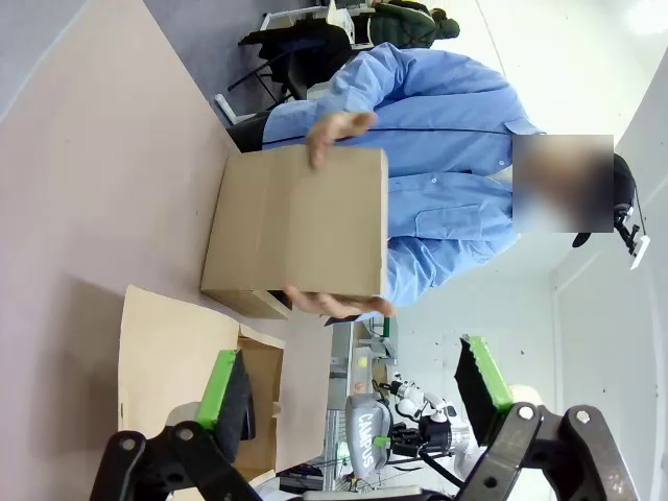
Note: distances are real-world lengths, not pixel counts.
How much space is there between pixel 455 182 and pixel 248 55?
219.3 centimetres

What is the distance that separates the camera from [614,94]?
2163 mm

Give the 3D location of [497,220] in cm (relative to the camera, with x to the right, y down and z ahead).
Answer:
(32.1, -6.9, 69.6)

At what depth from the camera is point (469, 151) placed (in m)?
0.689

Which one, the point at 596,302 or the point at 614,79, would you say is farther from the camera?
the point at 596,302

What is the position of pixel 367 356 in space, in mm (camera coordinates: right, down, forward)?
(207, 612, 2249)

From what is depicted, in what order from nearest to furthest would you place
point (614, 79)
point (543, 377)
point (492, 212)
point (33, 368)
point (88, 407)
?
point (33, 368) → point (88, 407) → point (492, 212) → point (614, 79) → point (543, 377)

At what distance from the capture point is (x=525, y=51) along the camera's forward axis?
7.419 ft

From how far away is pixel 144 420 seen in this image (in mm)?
299

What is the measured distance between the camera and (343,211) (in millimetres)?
525

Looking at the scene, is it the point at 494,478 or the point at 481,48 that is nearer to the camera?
the point at 494,478

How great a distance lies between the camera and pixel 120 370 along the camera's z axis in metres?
0.280

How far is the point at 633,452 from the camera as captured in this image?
5.331 feet

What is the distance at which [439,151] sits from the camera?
70.1cm

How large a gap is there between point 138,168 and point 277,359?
1.287 ft

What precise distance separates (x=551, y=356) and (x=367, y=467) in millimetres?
3072

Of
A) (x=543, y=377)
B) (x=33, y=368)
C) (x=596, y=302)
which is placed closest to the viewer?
(x=33, y=368)

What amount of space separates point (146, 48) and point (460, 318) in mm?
3560

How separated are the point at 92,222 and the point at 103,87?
15.4cm

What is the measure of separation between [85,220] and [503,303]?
3722 millimetres

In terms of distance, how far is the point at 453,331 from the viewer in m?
3.469

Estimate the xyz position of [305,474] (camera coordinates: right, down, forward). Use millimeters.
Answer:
(-189, 1434, 2199)

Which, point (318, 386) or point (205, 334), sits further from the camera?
point (318, 386)
